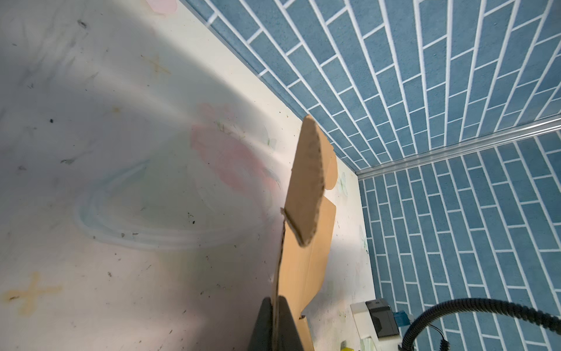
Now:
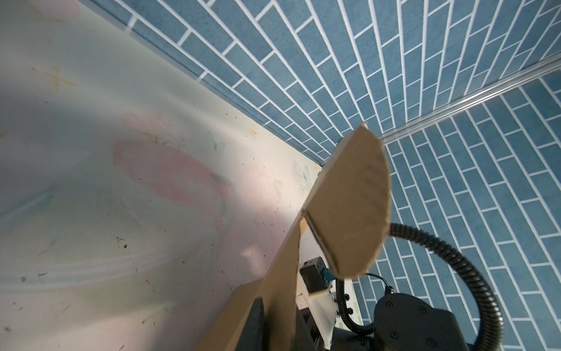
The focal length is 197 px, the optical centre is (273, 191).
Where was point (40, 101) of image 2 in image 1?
[144, 84]
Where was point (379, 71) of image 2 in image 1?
[442, 85]
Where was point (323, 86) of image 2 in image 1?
[377, 94]
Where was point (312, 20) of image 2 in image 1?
[383, 27]
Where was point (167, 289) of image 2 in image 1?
[221, 268]
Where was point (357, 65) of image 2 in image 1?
[419, 76]
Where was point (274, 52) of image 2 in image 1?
[337, 56]
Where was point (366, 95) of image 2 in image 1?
[422, 108]
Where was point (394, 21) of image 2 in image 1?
[471, 33]
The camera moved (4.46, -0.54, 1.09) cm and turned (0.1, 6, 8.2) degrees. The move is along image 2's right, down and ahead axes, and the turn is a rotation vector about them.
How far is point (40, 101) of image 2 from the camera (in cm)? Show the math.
Same point in image 1: (144, 84)
Lens distortion: small, but non-square pixels can throw off triangulation
Depth ≈ 18.4 cm
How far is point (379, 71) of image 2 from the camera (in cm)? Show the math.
Same point in image 1: (442, 85)
Lens distortion: small, but non-square pixels can throw off triangulation
Depth ≈ 47.5 cm
